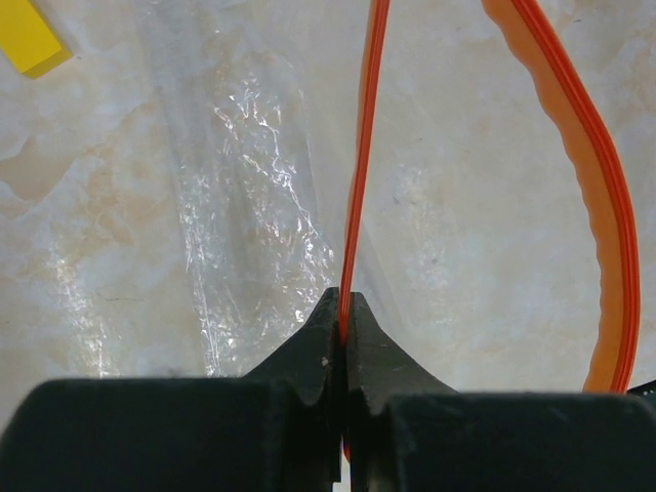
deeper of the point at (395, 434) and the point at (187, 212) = The point at (187, 212).
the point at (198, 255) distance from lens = 25.8 cm.
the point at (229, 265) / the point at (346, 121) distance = 11.0 cm.
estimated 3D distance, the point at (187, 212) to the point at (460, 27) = 20.0 cm.
